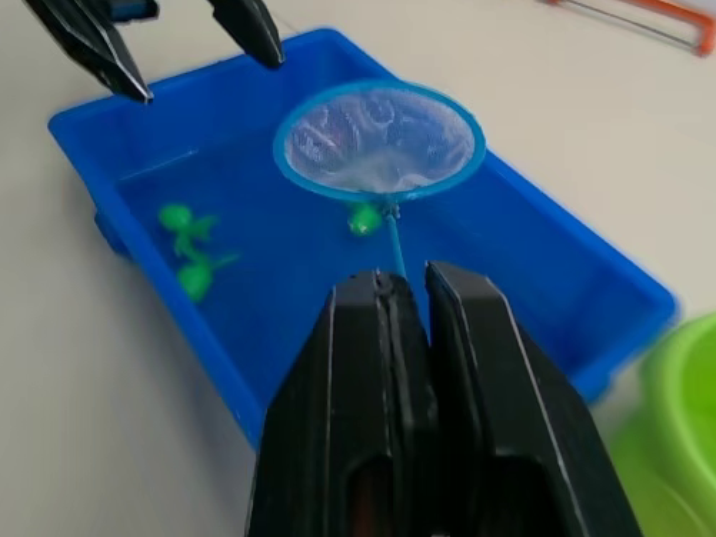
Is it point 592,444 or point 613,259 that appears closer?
point 592,444

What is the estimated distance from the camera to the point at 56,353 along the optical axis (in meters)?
0.32

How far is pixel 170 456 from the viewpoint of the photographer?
0.912 ft

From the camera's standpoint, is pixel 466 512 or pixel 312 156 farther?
pixel 312 156

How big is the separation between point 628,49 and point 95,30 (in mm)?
518

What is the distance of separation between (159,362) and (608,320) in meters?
0.24

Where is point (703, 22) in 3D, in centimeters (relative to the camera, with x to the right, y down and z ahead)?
(36.8, -26.3, 57.8)

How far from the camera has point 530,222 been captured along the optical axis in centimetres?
29.3

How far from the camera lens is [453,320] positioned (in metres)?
0.07

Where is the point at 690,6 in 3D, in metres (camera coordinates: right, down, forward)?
(0.383, -0.302, 0.625)

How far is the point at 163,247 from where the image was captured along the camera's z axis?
1.114 ft

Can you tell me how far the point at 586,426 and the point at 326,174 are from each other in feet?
0.56

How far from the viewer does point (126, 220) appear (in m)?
0.29

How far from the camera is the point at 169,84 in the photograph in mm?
339

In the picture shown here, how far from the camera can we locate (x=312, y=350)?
0.228ft

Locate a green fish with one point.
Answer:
(363,219)

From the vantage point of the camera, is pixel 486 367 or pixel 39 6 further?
pixel 39 6

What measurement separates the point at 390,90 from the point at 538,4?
1.595ft
